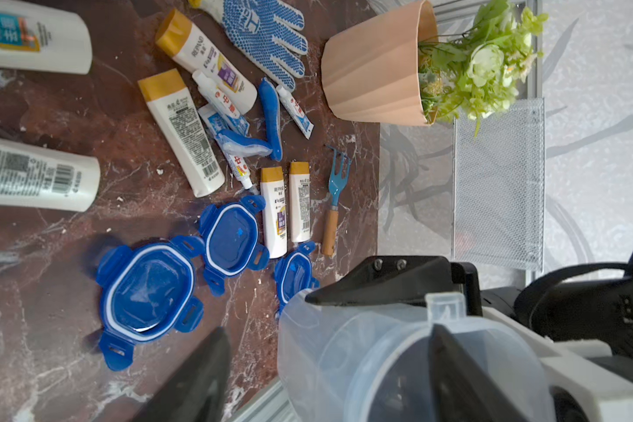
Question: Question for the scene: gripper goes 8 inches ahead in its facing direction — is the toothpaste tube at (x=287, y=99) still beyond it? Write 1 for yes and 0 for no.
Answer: 1

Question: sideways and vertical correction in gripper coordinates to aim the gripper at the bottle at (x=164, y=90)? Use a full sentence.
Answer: Move the gripper 5.9 inches to the left and 1.2 inches up.

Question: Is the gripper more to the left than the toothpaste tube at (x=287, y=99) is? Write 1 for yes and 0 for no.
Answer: 0

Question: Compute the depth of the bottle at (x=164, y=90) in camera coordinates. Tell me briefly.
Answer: 10.8 inches or so.

